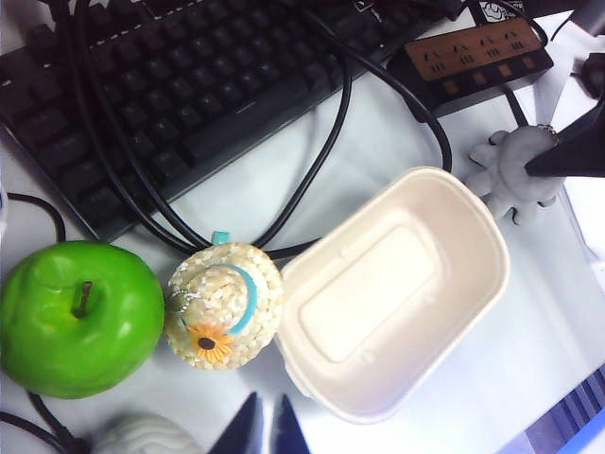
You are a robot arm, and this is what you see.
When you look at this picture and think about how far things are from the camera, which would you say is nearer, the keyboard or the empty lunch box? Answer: The keyboard.
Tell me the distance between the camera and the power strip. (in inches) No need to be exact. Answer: Around 17 inches.
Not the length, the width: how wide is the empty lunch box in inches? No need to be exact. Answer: Around 5 inches.
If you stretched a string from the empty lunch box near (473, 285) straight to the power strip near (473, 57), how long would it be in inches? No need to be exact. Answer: Around 9 inches.
